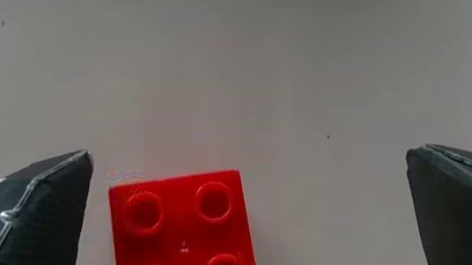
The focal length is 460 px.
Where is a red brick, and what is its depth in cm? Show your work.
Position in the image: (183, 245)
Edges: (115, 256), (251, 238)
Apparent span = √((251 - 115)² + (256 - 238)²) = 137 px
Actual span ≈ 2.9 cm
Depth = focal length × actual span / apparent span = 460 × 2.9 / 137 = 9.7 cm
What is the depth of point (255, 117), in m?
0.139
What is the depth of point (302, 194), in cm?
12.6
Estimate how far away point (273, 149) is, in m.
0.133
